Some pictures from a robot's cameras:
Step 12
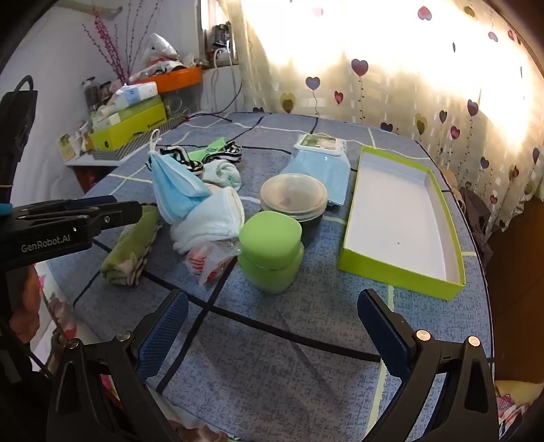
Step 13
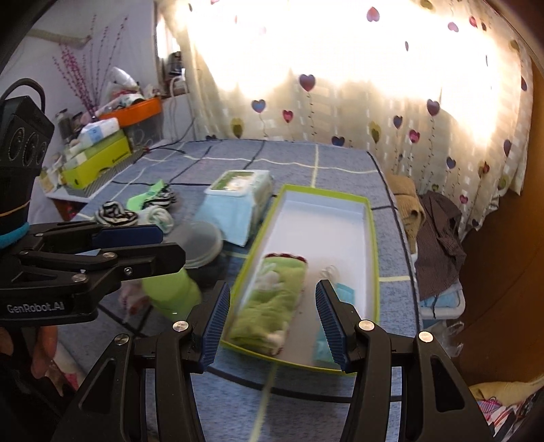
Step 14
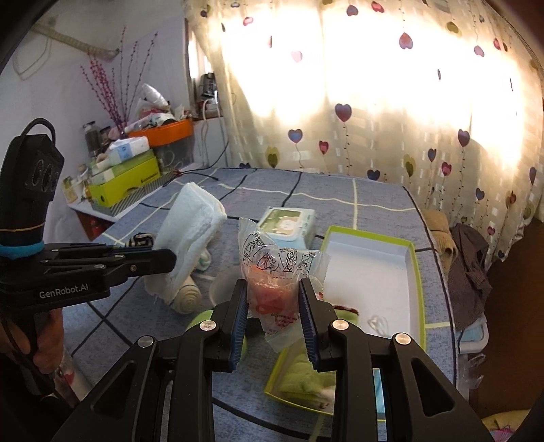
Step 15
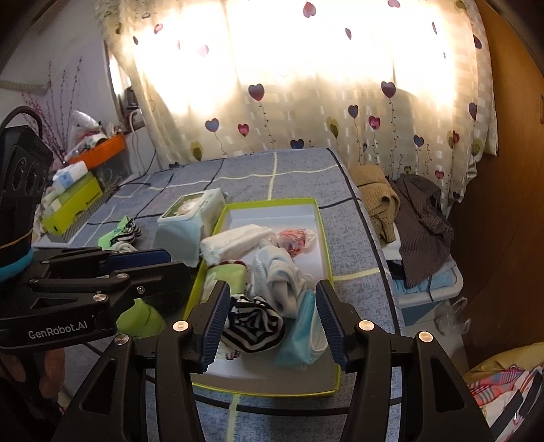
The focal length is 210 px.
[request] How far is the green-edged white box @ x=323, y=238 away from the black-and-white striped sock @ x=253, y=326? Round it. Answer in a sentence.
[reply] The estimated distance from the black-and-white striped sock @ x=253, y=326 to the green-edged white box @ x=323, y=238 is 0.15 metres.
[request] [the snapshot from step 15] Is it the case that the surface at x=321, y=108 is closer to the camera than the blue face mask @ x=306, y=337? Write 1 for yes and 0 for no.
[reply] 0
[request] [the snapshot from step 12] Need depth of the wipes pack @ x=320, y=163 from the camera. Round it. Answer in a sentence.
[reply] Looking through the camera, the wipes pack @ x=320, y=163 is about 0.25 metres away.
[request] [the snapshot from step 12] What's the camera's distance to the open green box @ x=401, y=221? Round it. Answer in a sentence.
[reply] The open green box @ x=401, y=221 lies at roughly 0.26 metres from the camera.
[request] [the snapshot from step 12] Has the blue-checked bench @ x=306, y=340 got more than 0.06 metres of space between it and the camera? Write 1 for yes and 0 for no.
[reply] 1
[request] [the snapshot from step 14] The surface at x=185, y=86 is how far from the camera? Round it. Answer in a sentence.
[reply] The distance between the lens and the surface at x=185, y=86 is 0.70 metres.
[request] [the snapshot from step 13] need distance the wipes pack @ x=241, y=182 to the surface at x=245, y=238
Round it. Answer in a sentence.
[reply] The real-world distance between the wipes pack @ x=241, y=182 and the surface at x=245, y=238 is approximately 0.09 metres.
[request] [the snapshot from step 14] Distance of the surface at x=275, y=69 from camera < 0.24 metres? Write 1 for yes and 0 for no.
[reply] 0
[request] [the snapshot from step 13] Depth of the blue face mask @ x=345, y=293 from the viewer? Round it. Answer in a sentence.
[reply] In camera coordinates, the blue face mask @ x=345, y=293 has a depth of 0.20 metres.
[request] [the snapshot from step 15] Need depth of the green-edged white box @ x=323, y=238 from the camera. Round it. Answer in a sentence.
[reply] In camera coordinates, the green-edged white box @ x=323, y=238 has a depth of 0.27 metres.
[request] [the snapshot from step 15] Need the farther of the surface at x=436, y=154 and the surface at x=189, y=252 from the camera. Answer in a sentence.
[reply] Between the surface at x=436, y=154 and the surface at x=189, y=252, the one lying at greater depth is the surface at x=436, y=154.
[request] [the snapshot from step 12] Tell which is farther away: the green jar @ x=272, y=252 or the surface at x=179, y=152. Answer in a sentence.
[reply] Checking the green jar @ x=272, y=252 against the surface at x=179, y=152, the farther from the camera turns out to be the surface at x=179, y=152.
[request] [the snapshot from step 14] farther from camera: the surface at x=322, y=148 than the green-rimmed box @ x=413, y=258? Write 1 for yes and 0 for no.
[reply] 1
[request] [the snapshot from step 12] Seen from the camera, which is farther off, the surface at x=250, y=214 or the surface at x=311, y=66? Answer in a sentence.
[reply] Checking the surface at x=250, y=214 against the surface at x=311, y=66, the farther from the camera turns out to be the surface at x=311, y=66.
